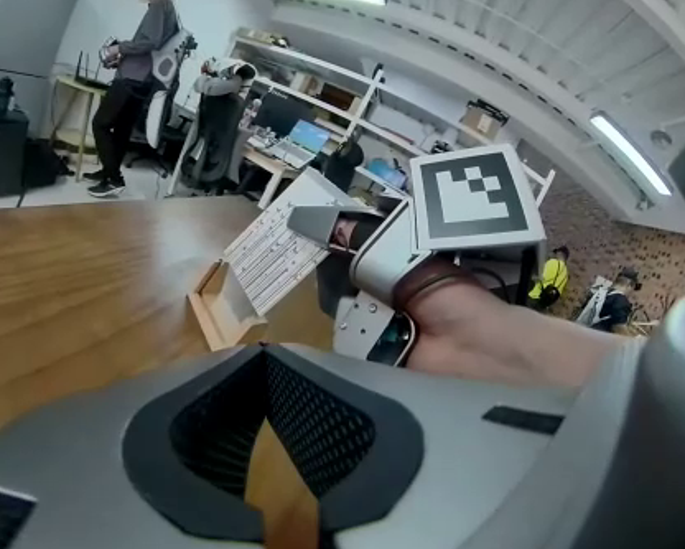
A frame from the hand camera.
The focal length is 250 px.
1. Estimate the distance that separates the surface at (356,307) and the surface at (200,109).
It comes to 189.2 cm.
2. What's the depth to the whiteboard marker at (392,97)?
I can't see the whiteboard marker here.
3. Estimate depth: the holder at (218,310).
25.7 cm.
